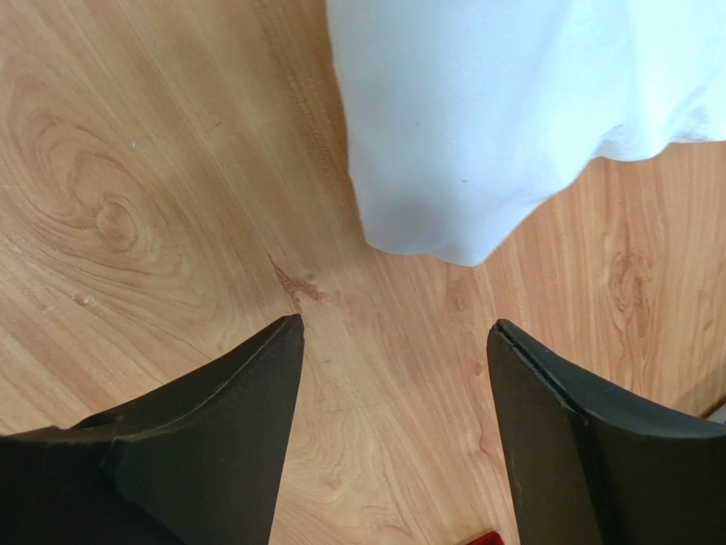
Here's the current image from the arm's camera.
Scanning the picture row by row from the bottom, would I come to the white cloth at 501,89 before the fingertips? Nope.
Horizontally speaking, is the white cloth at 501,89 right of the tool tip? Yep.
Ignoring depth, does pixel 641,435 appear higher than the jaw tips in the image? Nope.
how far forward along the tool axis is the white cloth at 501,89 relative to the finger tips 44 mm.
